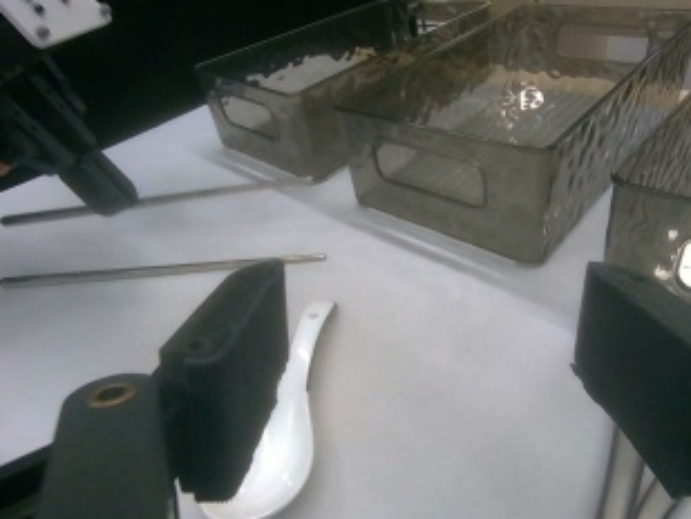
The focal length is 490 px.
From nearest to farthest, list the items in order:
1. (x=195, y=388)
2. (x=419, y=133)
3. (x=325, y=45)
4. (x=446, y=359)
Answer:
1. (x=195, y=388)
2. (x=446, y=359)
3. (x=419, y=133)
4. (x=325, y=45)

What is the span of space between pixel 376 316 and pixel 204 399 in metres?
0.21

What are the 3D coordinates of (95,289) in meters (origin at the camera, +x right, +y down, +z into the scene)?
(-0.173, 0.021, 0.353)

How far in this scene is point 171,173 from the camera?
47.4cm

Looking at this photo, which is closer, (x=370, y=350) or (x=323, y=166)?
(x=370, y=350)

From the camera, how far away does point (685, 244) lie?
0.619 feet

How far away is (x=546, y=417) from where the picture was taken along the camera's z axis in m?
0.21

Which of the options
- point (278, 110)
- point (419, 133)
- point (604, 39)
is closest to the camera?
point (419, 133)

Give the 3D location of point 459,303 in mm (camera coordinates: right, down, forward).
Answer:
(65, 25, 270)

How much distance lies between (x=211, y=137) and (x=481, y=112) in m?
0.28

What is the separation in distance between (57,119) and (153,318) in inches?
5.50

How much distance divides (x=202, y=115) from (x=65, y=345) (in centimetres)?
34.3

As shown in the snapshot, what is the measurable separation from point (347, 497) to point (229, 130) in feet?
1.18

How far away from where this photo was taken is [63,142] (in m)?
0.33

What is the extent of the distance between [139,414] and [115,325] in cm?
28.0

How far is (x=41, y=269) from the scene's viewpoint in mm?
385

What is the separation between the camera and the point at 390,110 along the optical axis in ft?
1.19

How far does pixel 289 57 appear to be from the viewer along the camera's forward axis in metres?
0.51

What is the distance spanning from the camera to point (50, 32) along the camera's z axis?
275mm

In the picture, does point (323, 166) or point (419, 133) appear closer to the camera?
point (419, 133)

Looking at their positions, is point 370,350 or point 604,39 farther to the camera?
point 604,39

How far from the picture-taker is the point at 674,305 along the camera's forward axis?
74 mm

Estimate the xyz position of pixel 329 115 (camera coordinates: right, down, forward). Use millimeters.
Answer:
(-11, -113, 384)
